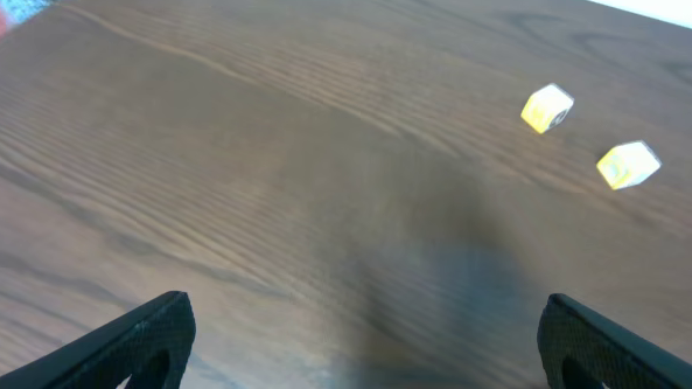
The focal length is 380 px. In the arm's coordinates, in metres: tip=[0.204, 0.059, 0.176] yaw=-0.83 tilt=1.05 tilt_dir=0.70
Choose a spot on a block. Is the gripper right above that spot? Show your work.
Block: at (629, 162)
Spot straight below the gripper: (342, 387)
Error right in the picture ≈ 0.244 m
Error up in the picture ≈ 0.173 m
Picture right, in the arm's axes = (cos(yaw), sin(yaw)) = (cos(-0.83), sin(-0.83)) = (0.675, -0.738)
Picture up, in the arm's axes = (-sin(yaw), cos(yaw)) = (0.738, 0.675)
Move = error right * picture right + error up * picture up = 0.244 * (0.675, -0.738) + 0.173 * (0.738, 0.675) = (0.292, -0.063) m
New position = tip + move = (0.204, 0.059) + (0.292, -0.063) = (0.496, -0.004) m
Length of the move = sqrt(0.292^2 + (-0.063)^2) = 0.299 m
Lined up (within 0.02 m)? 0.299 >= 0.02, so no
